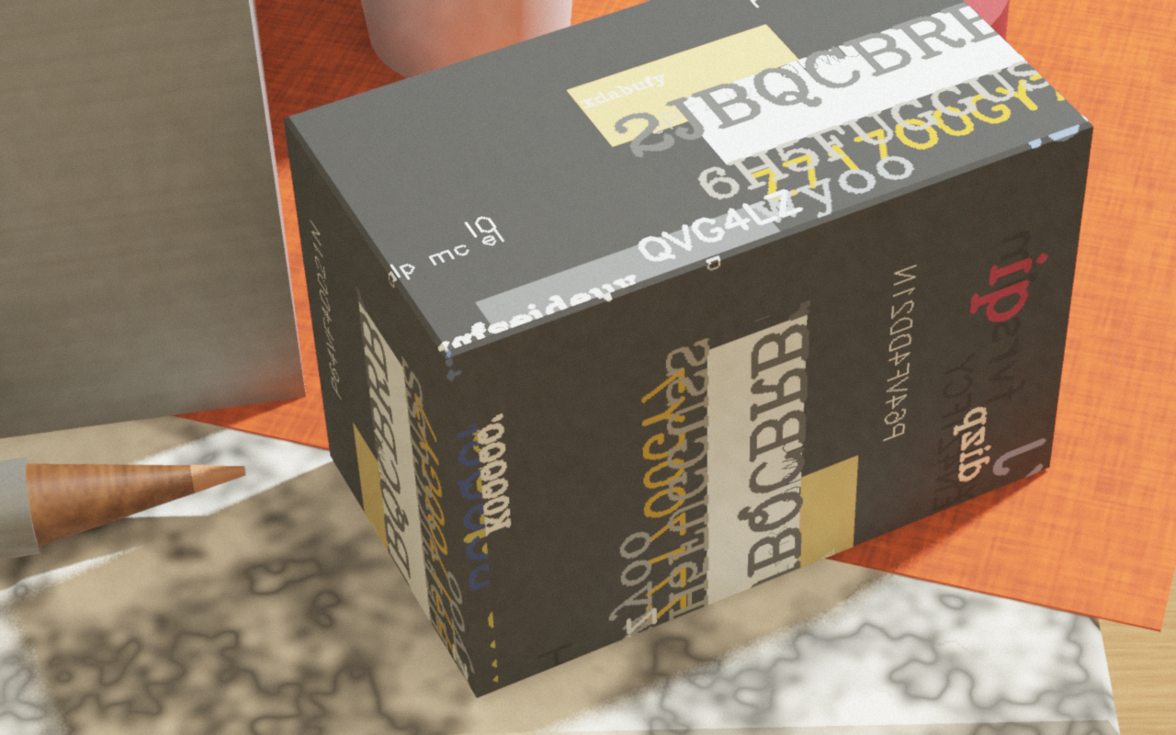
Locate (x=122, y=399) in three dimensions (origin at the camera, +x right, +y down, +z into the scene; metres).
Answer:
(-0.091, 0.006, 0.519)

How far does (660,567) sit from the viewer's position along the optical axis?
470 millimetres

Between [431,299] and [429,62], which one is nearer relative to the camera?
[431,299]

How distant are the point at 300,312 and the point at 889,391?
136 mm

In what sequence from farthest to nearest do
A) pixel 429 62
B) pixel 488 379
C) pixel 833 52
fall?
pixel 429 62
pixel 833 52
pixel 488 379

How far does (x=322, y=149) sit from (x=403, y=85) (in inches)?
0.83

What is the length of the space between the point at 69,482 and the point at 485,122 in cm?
10.7

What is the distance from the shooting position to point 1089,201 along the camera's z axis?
563 millimetres

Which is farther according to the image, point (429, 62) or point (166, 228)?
point (429, 62)

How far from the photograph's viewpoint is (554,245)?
43.0cm

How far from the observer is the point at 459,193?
1.443 feet

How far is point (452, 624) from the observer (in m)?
0.467

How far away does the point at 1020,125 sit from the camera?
448 mm

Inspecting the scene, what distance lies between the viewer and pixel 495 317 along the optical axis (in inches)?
16.44

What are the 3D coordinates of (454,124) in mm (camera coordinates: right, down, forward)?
(-23, -41, 453)

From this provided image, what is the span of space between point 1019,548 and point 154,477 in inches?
6.33

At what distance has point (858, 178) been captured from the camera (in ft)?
1.442

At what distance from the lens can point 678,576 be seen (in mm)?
474

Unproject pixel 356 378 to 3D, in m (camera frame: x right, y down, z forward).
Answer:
(-0.041, 0.002, 0.472)

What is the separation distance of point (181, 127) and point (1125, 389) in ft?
0.622

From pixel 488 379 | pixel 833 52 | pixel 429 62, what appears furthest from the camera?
pixel 429 62

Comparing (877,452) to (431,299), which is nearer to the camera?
(431,299)

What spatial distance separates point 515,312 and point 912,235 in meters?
0.072
